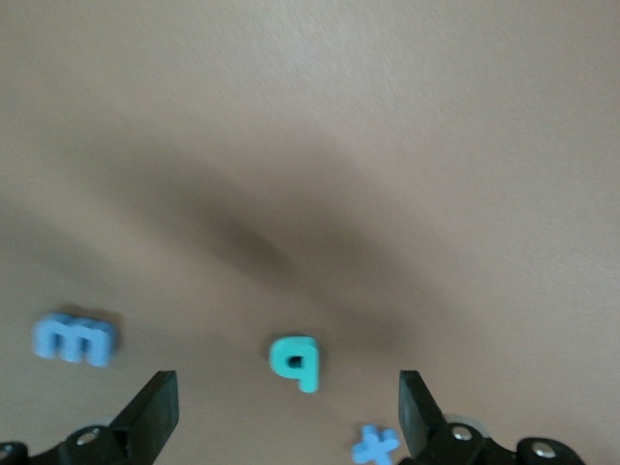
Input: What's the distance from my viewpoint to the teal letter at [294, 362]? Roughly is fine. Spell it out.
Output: twenty-two centimetres
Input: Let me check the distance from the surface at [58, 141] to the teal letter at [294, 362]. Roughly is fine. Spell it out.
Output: seventeen centimetres
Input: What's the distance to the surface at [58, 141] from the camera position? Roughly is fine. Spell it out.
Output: eighteen centimetres
